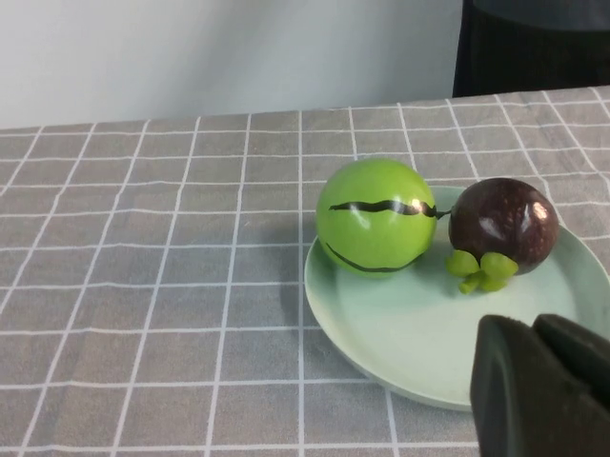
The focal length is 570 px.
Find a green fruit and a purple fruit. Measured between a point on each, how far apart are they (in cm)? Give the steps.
Green fruit: pixel (374, 229), depth ≈ 35.8 cm
Purple fruit: pixel (504, 228), depth ≈ 35.6 cm
Difference in the image plane ≈ 8.0 cm
Depth difference = 35.8 − 35.6 = 0.2 cm
Straight-line distance = √(difference in the image plane² + depth difference²) = √(8.0² + 0.2²) = 8.0 cm
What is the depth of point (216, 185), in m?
0.499
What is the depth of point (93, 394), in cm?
34.5
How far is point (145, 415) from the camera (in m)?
0.333
